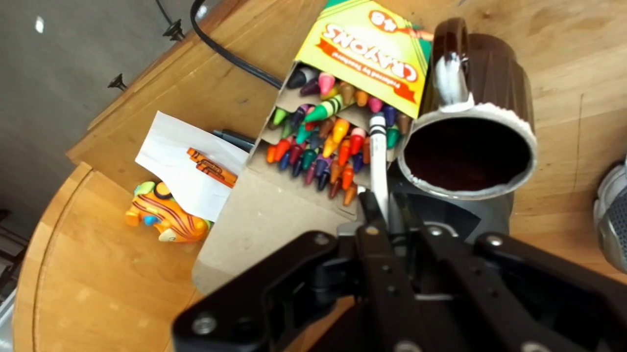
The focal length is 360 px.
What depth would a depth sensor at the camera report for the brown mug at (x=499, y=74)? 19.7 cm.
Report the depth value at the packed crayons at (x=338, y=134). 19.9 cm.
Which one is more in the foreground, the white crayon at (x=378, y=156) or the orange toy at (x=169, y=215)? The white crayon.
